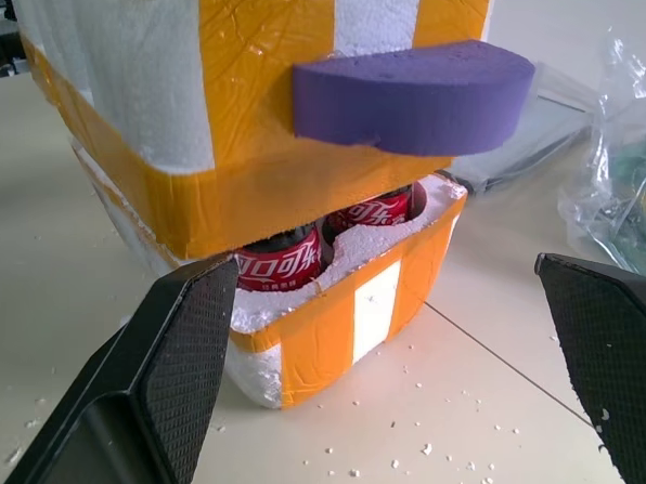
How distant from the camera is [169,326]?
6.8cm

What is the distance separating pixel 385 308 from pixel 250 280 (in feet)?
0.309

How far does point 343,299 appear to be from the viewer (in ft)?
0.729

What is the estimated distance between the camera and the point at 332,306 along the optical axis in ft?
0.719

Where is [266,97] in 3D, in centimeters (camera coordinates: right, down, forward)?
(-1.3, -3.3, 9.7)

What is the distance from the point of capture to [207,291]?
84mm

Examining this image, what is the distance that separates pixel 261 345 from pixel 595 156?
1.037 ft

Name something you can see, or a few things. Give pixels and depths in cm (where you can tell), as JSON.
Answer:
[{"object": "matching purple handle", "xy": [412, 92]}, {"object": "cola bottles", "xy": [281, 267], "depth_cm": 20.9}]

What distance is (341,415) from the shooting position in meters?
0.269

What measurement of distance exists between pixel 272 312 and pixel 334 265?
0.043 meters

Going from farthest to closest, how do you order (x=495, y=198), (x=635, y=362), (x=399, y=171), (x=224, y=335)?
(x=495, y=198) > (x=399, y=171) > (x=224, y=335) > (x=635, y=362)

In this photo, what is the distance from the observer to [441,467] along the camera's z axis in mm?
243

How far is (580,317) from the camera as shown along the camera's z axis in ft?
0.279

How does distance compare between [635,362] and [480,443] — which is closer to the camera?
[635,362]

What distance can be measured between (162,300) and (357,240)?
0.554 feet

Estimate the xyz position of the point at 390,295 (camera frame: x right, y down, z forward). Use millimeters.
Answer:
(42, 33, 261)

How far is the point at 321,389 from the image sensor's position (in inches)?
10.66

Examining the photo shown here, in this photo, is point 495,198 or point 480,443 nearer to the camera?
point 480,443
